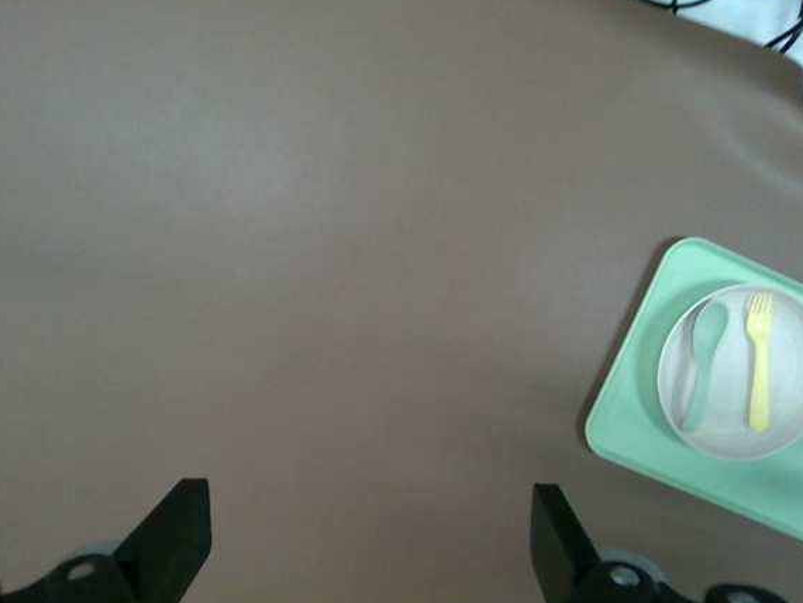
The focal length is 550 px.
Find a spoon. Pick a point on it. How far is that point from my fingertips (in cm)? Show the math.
Where the fingertips would meet: pixel (371, 514), depth ≈ 16.4 cm
Spoon: pixel (709, 326), depth ≈ 60.4 cm
Forward = object depth − fingertip depth = 60.4 − 16.4 = 44.0 cm
Right of the fingertips ≈ 34.8 cm
Down from the fingertips ≈ -4.2 cm
Total distance = √(forward² + right² + down²) = √(44.0² + 34.8² + (-4.2)²) = 56.3 cm
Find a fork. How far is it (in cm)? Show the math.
Pixel: (760, 305)
Opposite edges: (756, 431), (759, 293)
Apparent span = √((759 − 756)² + (431 − 293)²) = 138 px
Real span ≈ 15.7 cm
Distance = focal length × real span ÷ apparent span = 550 × 15.7 ÷ 138 = 62.6 cm
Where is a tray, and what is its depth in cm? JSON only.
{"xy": [793, 490], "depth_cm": 63.5}
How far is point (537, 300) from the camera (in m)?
0.609
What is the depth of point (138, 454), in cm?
60.7
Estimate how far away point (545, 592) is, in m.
0.133
